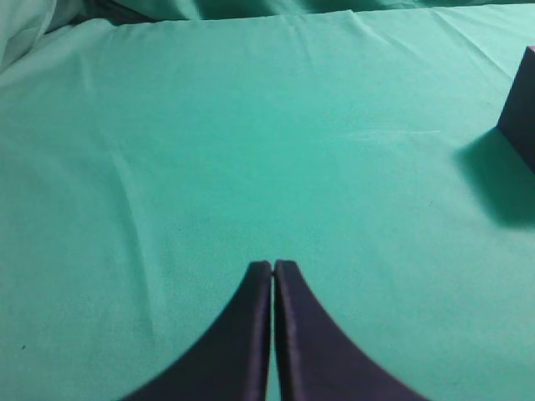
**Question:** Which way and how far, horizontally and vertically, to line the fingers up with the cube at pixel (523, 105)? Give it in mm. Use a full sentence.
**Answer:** For a straight-on approach to the cube at pixel (523, 105), shift the end effector 213 millimeters to the right and 11 millimeters up.

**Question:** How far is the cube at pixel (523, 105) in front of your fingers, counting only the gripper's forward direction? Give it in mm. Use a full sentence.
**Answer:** The remaining forward travel before the fingers are even with the cube at pixel (523, 105) is 253 millimeters.

